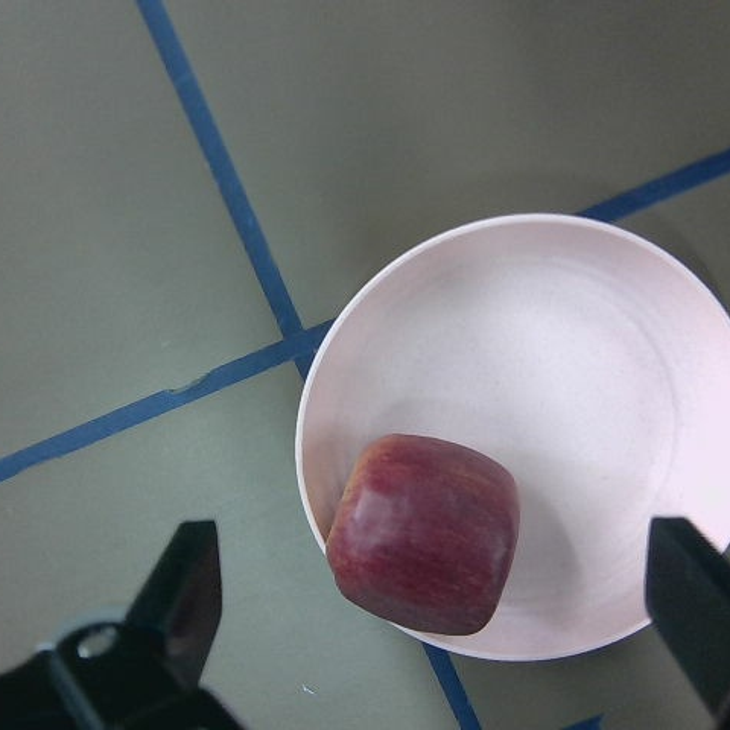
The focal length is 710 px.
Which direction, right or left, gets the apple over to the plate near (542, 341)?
right

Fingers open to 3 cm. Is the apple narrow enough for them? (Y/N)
N

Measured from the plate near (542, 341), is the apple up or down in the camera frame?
down

